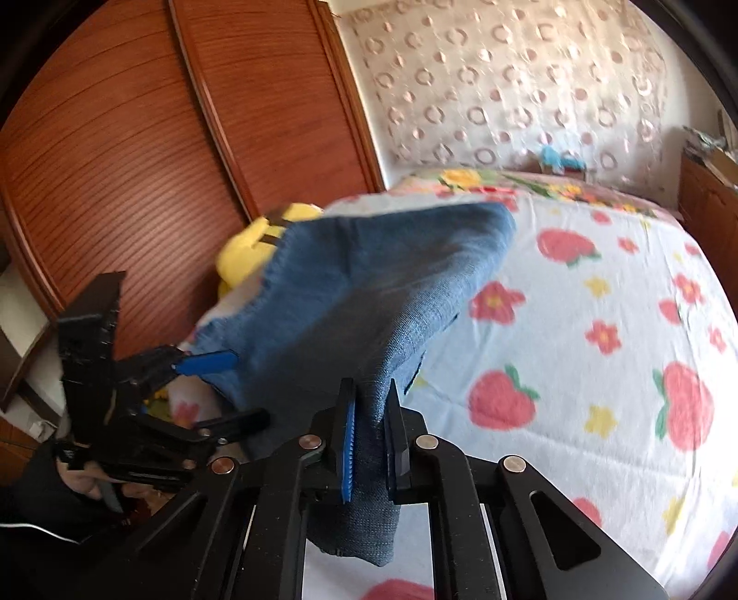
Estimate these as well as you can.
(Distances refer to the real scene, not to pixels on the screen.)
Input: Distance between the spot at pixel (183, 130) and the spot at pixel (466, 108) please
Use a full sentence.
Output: The vector from the spot at pixel (183, 130) to the spot at pixel (466, 108) has a length of 175.2 centimeters.
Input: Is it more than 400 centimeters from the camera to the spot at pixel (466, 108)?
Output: No
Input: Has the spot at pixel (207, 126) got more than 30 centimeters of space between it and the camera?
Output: Yes
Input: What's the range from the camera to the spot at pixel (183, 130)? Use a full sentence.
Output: The spot at pixel (183, 130) is at a depth of 60.7 centimeters.
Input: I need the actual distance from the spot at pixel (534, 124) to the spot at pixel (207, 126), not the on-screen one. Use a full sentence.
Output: The distance separating the spot at pixel (534, 124) and the spot at pixel (207, 126) is roughly 185.2 centimeters.
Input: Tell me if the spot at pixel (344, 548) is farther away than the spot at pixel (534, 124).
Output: No
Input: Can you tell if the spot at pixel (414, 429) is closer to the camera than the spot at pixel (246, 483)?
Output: No
